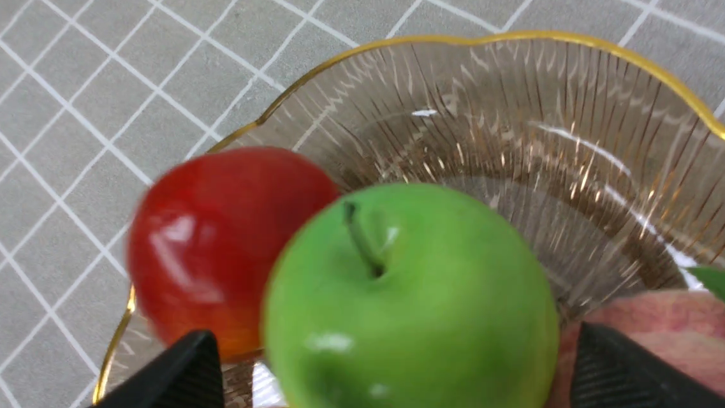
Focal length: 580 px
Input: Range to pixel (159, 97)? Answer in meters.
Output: 0.286 meters
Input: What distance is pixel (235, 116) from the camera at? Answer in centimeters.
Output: 27.2 centimeters
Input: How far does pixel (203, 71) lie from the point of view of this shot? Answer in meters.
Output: 0.287 meters
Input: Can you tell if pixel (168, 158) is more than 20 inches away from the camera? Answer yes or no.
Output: no
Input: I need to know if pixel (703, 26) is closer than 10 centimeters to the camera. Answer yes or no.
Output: no
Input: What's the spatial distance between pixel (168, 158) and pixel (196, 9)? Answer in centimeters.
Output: 8.7 centimeters
